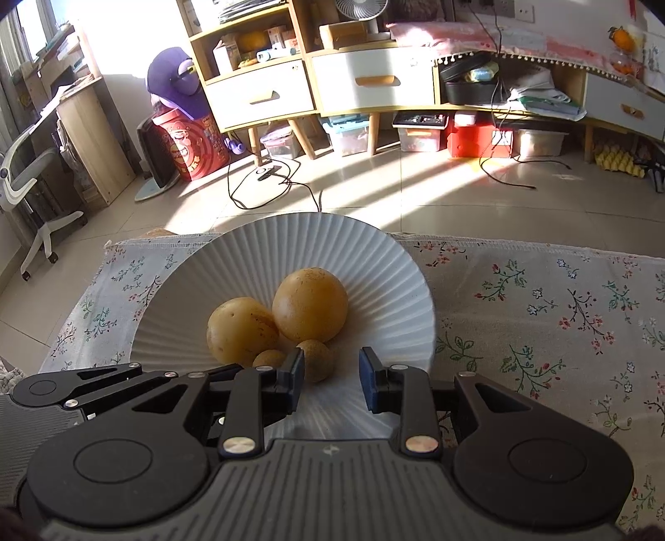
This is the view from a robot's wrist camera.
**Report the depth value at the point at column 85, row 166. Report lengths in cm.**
117.2 centimeters

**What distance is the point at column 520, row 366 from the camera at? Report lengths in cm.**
17.0 centimeters

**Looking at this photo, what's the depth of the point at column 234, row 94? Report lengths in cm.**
87.6 centimeters

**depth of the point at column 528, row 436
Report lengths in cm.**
5.0 centimeters

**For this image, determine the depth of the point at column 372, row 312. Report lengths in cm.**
19.7 centimeters

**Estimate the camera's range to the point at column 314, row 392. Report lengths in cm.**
18.0 centimeters

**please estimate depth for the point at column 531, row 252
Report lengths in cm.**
22.5 centimeters

